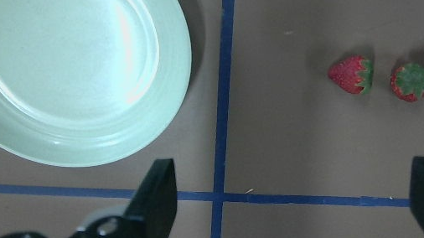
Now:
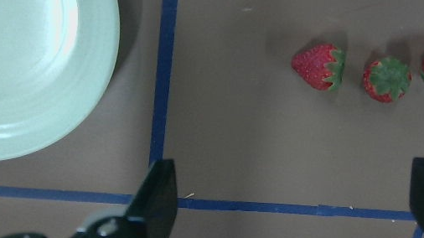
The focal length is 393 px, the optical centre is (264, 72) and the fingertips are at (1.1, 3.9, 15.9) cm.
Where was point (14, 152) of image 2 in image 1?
[110, 157]
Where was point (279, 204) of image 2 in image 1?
[326, 196]
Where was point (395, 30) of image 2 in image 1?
[415, 40]
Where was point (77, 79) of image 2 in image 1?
[157, 97]
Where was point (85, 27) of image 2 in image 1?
[163, 56]
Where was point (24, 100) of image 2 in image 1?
[117, 116]
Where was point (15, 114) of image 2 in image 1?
[110, 128]
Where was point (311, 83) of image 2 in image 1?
[345, 88]
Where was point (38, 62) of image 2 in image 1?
[128, 86]
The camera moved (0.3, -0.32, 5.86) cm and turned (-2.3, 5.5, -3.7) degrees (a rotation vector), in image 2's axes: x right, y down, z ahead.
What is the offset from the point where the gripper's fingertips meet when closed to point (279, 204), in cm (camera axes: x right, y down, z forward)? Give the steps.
Match in image 1: (326, 196)
Lens distortion: small
With the camera's turn undone = (326, 196) rotated by (2.3, -5.5, 3.7) degrees = (280, 180)
Disparity in y = 180 - 204 = -24 px
Pixels from centre = 180 - 72 = 108 px
Depth = (focal length * move down - pixels from centre * move ahead) / disparity = (393 * (-0.32) - 108 * 5.86) / (-24) = (-125.76 - 632.88) / (-24) = -758.64 / (-24) = 31.6 cm
Right of the camera = (x - centre x) * depth / focal length = (279 - 264) * 31.6 / 393 = 1.2 cm
Down from the camera = (y - centre y) * depth / focal length = (204 - 72) * 31.6 / 393 = 10.6 cm
From the fingertips = (right, down, depth) - fingertips = (1.2, 10.6, 31.6) - (1.1, 3.9, 15.9) = (0.1, 6.7, 15.7) cm
Would closing now pinch that exact spot? no
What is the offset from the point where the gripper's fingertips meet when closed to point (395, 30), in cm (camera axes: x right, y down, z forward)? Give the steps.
Match in image 1: (415, 40)
Lens distortion: small
With the camera's turn undone = (415, 40) rotated by (2.3, -5.5, 3.7) degrees = (376, 34)
Disparity in x = 376 - 395 = -19 px
Pixels from centre = 376 - 264 = 112 px
Depth = (focal length * move right - pixels from centre * move ahead) / disparity = (393 * 0.3 - 112 * 5.86) / (-19) = (117.9 - 656.32) / (-19) = -538.42 / (-19) = 28.3 cm
Right of the camera = (x - centre x) * depth / focal length = (395 - 264) * 28.3 / 393 = 9.4 cm
Down from the camera = (y - centre y) * depth / focal length = (30 - 72) * 28.3 / 393 = -3.0 cm
From the fingertips = (right, down, depth) - fingertips = (9.4, -3.0, 28.3) - (1.1, 3.9, 15.9) = (8.3, -6.9, 12.4) cm
Would closing now pinch that exact spot? no
